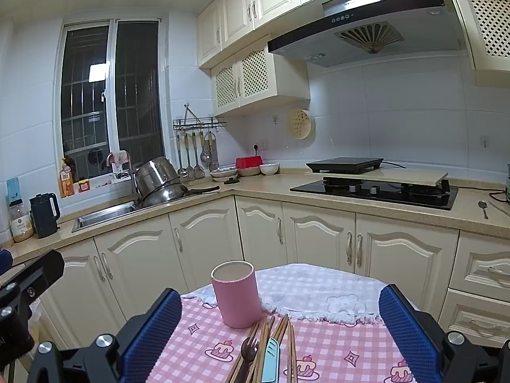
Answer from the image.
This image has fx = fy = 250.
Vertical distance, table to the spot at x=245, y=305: 1.9 inches
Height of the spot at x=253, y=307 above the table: 1.4 inches
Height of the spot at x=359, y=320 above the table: 0.0 inches
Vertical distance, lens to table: 12.8 inches
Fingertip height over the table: 9.9 inches
